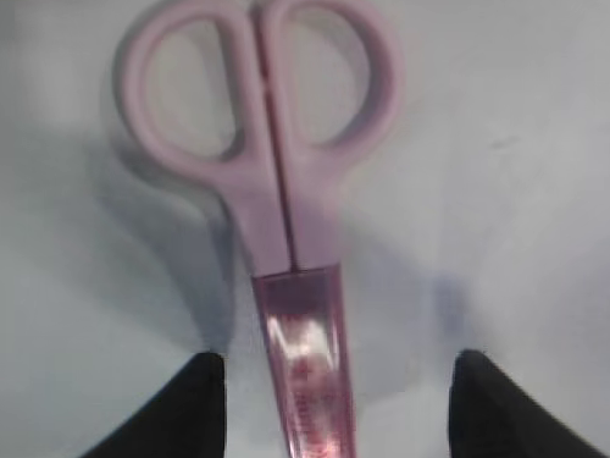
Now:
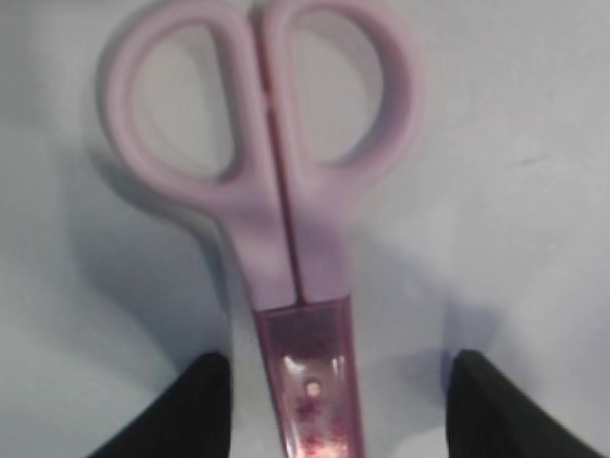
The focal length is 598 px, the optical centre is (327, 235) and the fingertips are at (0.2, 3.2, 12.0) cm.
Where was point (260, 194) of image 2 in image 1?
[259, 171]
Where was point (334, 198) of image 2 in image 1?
[325, 174]
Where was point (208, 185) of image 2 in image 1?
[212, 163]
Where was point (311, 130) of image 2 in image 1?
[305, 113]
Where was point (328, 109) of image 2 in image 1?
[320, 95]
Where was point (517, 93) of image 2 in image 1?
[491, 82]
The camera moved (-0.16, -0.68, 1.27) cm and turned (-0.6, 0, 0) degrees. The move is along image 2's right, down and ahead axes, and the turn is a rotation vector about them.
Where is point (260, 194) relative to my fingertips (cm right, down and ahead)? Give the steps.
Match in image 1: (259, 171)
Lens distortion: small
Without the rotation = (259, 171) rotated by (0.6, 0, 0) degrees = (259, 165)
Parallax in y = 165 - 194 = -29 px
Pixels from centre = 165 - 235 = -70 px
Depth = (focal length * move down - pixels from centre * move ahead) / parallax = (598 * (-0.68) - (-70) * 1.27) / (-29) = (-406.64 - (-88.9)) / (-29) = -317.74 / (-29) = 11.0 cm
Right of the camera = (x - centre x) * depth / focal length = (260 - 327) * 11.0 / 598 = -1.2 cm
Down from the camera = (y - centre y) * depth / focal length = (194 - 235) * 11.0 / 598 = -0.8 cm
From the fingertips = (right, down, depth) - fingertips = (-1.2, -0.8, 11.0) - (0.2, 3.2, 12.0) = (-1.4, -4.0, -1.0) cm
Between the fingers? no
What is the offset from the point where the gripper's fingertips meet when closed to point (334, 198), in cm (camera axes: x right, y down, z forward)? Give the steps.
Match in image 1: (325, 174)
Lens distortion: small
Without the rotation = (325, 174) rotated by (0.6, 0, 0) degrees = (325, 168)
Parallax in y = 168 - 198 = -30 px
Pixels from centre = 168 - 235 = -67 px
Depth = (focal length * move down - pixels from centre * move ahead) / parallax = (598 * (-0.68) - (-67) * 1.27) / (-30) = (-406.64 - (-85.09)) / (-30) = -321.55 / (-30) = 10.7 cm
Right of the camera = (x - centre x) * depth / focal length = (334 - 327) * 10.7 / 598 = 0.1 cm
Down from the camera = (y - centre y) * depth / focal length = (198 - 235) * 10.7 / 598 = -0.7 cm
From the fingertips = (right, down, depth) - fingertips = (0.1, -0.7, 10.7) - (0.2, 3.2, 12.0) = (-0.1, -3.9, -1.3) cm
Between the fingers? no
